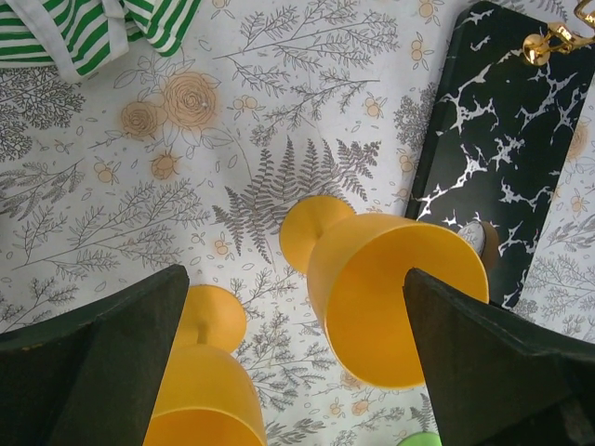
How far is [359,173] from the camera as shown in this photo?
32.3cm

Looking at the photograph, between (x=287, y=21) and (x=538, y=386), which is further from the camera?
(x=287, y=21)

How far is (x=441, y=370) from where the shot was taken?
111mm

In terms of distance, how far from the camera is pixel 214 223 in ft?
1.007

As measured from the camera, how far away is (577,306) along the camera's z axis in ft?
1.331

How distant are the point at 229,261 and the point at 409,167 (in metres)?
0.184

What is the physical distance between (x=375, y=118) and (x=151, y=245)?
220mm

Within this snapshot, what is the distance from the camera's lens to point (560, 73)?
0.320m

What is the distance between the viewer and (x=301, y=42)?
0.954ft

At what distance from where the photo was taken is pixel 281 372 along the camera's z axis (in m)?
0.349

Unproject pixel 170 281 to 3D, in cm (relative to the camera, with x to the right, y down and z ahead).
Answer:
(-4.7, 1.9, 13.1)

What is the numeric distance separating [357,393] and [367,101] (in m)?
0.286

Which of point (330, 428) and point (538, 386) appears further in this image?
point (330, 428)

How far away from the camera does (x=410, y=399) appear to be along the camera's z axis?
1.266 feet

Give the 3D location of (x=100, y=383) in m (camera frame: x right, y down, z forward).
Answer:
(-0.048, 0.038, 0.087)

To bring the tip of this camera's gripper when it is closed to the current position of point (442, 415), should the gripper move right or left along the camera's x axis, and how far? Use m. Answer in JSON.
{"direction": "right", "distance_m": 0.047}

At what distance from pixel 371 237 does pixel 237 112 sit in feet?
0.600

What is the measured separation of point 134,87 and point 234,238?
0.464 ft

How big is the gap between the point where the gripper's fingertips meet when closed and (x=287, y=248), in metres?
0.173

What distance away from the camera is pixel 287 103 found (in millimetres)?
299

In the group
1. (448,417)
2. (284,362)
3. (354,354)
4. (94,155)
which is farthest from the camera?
(284,362)

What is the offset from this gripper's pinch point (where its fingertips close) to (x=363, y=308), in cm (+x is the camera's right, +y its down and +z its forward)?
(4.4, 3.3, 8.1)

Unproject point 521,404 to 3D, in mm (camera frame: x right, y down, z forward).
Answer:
(44, 35, 71)

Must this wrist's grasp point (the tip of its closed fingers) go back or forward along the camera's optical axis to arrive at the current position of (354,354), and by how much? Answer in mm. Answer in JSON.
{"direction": "forward", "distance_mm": 35}

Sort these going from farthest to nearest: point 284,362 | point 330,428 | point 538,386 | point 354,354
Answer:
point 330,428
point 284,362
point 354,354
point 538,386

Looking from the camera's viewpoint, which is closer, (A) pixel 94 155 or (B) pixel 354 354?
(B) pixel 354 354
